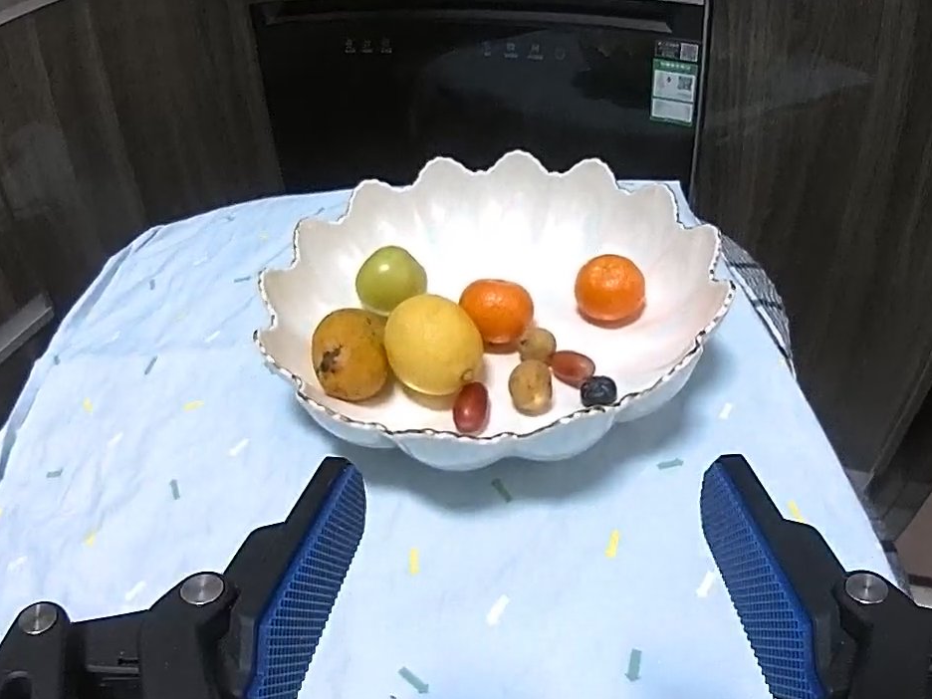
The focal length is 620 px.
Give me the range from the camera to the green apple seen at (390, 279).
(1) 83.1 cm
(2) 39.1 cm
2
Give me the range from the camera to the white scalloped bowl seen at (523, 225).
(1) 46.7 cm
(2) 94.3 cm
1
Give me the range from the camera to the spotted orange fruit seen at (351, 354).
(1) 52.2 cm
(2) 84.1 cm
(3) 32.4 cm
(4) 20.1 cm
3
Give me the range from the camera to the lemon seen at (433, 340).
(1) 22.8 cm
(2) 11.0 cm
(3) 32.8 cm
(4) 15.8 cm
3
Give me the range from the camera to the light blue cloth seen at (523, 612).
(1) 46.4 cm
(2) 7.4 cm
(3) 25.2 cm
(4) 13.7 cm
3
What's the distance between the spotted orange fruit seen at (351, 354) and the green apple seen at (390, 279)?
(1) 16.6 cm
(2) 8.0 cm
2
